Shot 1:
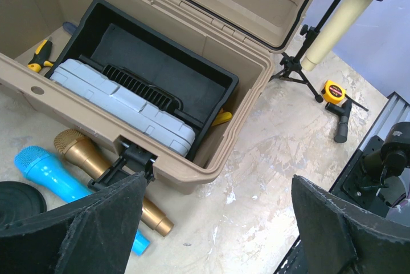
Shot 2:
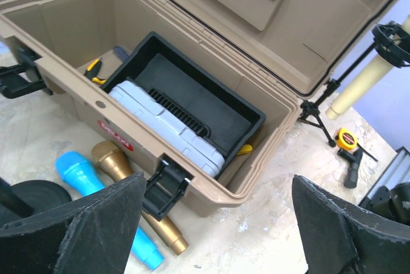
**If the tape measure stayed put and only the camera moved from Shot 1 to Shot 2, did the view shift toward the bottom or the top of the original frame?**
the top

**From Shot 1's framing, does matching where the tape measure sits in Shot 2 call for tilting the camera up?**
yes

